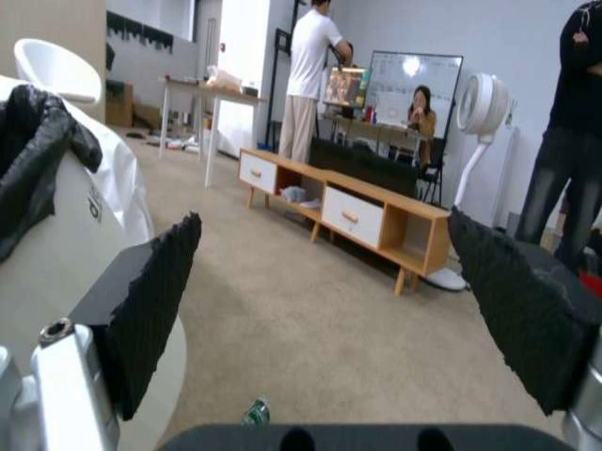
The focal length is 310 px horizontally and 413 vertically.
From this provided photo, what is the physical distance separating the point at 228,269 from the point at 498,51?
423.9 centimetres

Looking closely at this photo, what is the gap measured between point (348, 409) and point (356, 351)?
0.278m

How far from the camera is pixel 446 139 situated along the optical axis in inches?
155.47

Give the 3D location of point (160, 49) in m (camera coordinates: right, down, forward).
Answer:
(-2.642, -2.495, 5.701)

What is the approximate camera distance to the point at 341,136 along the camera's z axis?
3.798 m

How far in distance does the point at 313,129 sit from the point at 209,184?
1125 mm

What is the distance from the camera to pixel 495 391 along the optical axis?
116.9 cm

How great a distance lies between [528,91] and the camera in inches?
149.98

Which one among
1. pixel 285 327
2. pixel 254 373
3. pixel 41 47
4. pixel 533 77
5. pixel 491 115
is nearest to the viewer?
pixel 254 373

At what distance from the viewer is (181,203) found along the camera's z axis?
2407 millimetres

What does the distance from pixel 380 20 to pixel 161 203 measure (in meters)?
4.340

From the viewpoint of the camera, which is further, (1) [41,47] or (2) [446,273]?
(1) [41,47]

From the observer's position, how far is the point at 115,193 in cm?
74.7

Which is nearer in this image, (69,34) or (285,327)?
(285,327)

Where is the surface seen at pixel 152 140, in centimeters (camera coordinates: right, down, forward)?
(-231.5, -99.9, 473.0)

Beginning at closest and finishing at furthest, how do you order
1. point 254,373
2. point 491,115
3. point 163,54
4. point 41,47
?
1. point 254,373
2. point 491,115
3. point 41,47
4. point 163,54

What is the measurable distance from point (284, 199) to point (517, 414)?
1.698 m

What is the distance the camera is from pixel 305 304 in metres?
1.459

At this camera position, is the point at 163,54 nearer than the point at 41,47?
No

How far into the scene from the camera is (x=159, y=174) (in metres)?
3.124

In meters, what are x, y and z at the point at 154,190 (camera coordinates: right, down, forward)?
(-1.241, -0.225, 2.569)

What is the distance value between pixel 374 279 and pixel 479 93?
100.3cm

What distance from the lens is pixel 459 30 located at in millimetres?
4270
